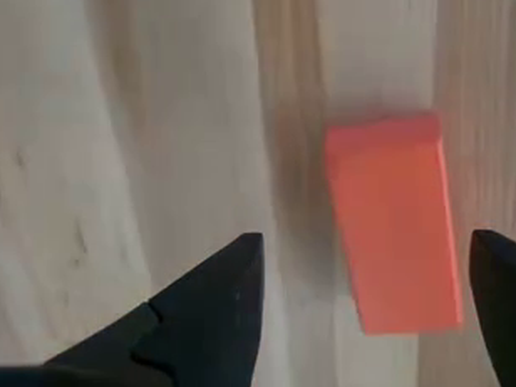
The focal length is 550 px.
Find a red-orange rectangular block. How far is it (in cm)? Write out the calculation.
Location: (384, 153)
Edge pixels: (342, 234), (450, 220)
Apparent size = sqrt((450 - 342)^2 + (234 - 220)^2) = 109 px
Real size ≈ 2.7 cm
Distance from the camera = focal length * real size / apparent size = 550 * 2.7 / 109 = 13.6 cm
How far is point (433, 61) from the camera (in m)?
0.135
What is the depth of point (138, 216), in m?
0.170
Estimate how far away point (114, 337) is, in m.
0.065
